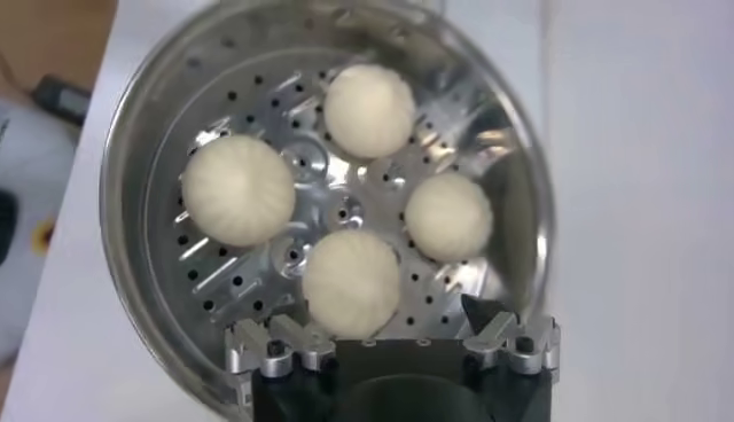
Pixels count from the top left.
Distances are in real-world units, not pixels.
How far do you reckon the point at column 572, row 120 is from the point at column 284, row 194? About 481 mm
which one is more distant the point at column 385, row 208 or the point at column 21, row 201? The point at column 21, row 201
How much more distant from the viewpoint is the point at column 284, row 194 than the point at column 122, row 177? About 54 mm
